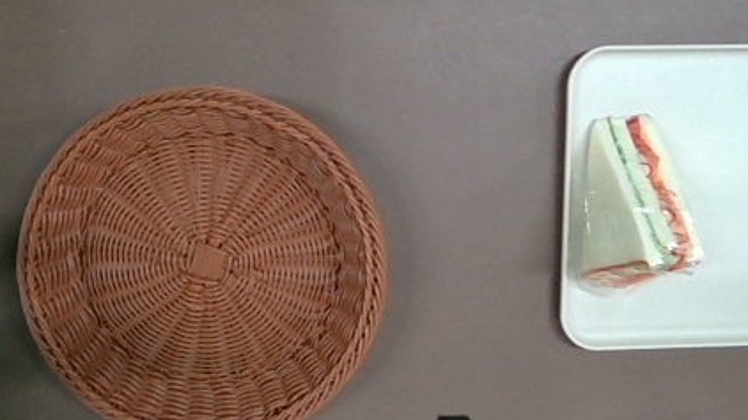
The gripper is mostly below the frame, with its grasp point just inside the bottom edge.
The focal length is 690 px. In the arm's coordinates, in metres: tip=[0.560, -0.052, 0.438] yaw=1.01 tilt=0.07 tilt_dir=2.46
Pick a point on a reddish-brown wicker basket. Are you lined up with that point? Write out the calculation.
Reddish-brown wicker basket: at (201, 264)
Where the gripper would land: (304, 214)
Offset right in the picture ≈ -0.087 m
Offset up in the picture ≈ -0.042 m
Picture right, in the arm's axes = (cos(yaw), sin(yaw)) = (cos(1.01), sin(1.01)) = (0.532, 0.847)
Picture up, in the arm's axes = (-sin(yaw), cos(yaw)) = (-0.847, 0.532)
Move = offset right × picture right + offset up × picture up = -0.087 × (0.532, 0.847) + (-0.042) × (-0.847, 0.532) = (-0.011, -0.096) m
New position = tip + move = (0.560, -0.052) + (-0.011, -0.096) = (0.549, -0.148) m
Length of the move = √((-0.011)² + (-0.096)²) = 0.097 m
Lined up (within 0.02 m)? 0.097 ≥ 0.02, so no
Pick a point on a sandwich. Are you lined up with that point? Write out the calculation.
Sandwich: at (633, 204)
Where the gripper would land: (304, 214)
Offset right in the picture ≈ 0.253 m
Offset up in the picture ≈ 0.013 m
Picture right, in the arm's axes = (cos(yaw), sin(yaw)) = (cos(1.01), sin(1.01)) = (0.532, 0.847)
Picture up, in the arm's axes = (-sin(yaw), cos(yaw)) = (-0.847, 0.532)
Move = offset right × picture right + offset up × picture up = 0.253 × (0.532, 0.847) + 0.013 × (-0.847, 0.532) = (0.124, 0.221) m
New position = tip + move = (0.560, -0.052) + (0.124, 0.221) = (0.684, 0.169) m
Length of the move = √(0.124² + 0.221²) = 0.253 m
Lined up (within 0.02 m)? 0.253 ≥ 0.02, so no
